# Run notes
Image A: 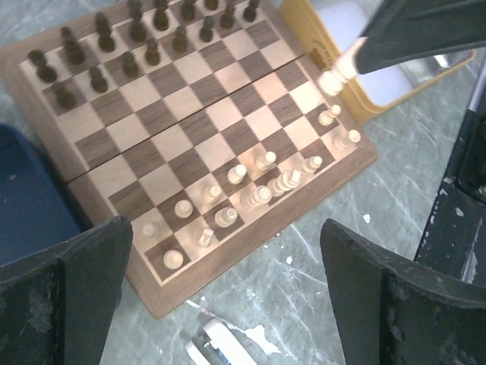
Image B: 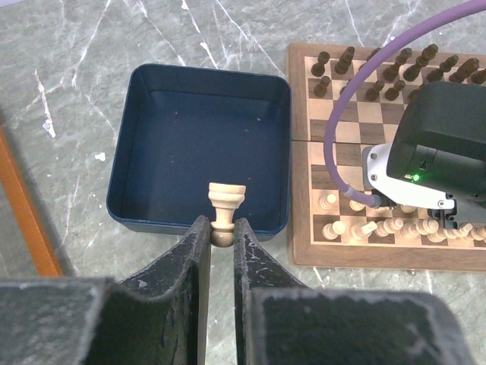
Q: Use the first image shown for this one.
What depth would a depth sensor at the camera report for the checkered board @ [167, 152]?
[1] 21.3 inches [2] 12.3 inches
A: 2
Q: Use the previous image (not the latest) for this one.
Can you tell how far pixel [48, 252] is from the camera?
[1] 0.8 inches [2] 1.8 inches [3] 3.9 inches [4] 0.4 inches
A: 3
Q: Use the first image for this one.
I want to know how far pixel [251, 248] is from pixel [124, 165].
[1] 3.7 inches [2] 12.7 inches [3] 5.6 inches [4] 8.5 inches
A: 3
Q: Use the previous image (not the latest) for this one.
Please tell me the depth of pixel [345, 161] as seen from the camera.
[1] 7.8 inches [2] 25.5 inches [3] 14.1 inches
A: 3
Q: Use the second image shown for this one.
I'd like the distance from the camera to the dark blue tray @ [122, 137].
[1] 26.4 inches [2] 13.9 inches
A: 2
